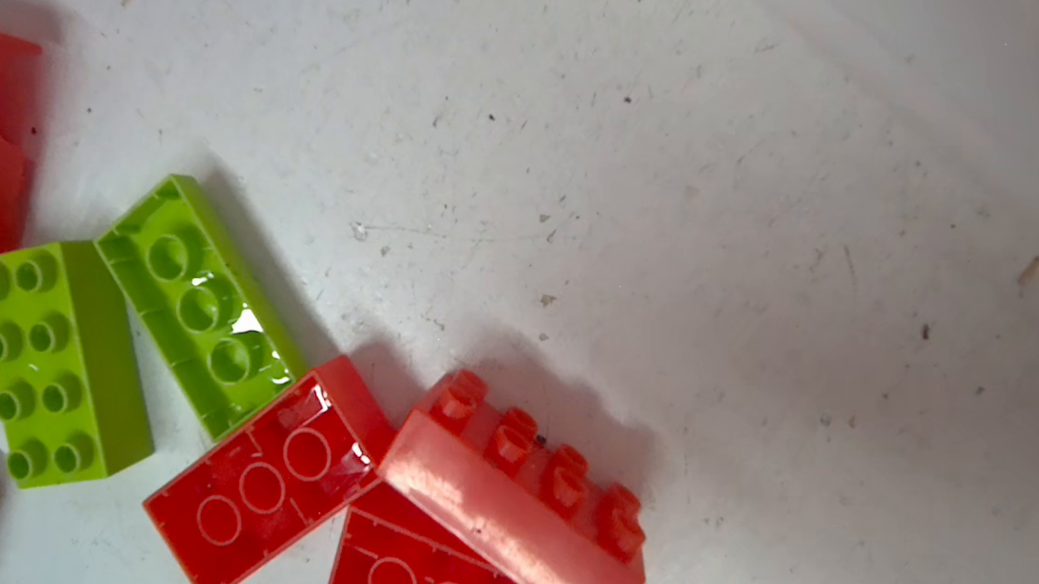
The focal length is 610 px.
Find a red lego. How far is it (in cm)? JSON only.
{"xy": [471, 464], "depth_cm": 14.0}
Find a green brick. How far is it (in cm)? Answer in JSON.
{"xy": [58, 339], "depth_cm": 17.0}
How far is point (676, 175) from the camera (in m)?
0.156
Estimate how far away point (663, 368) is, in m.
0.161
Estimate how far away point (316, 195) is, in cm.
17.5
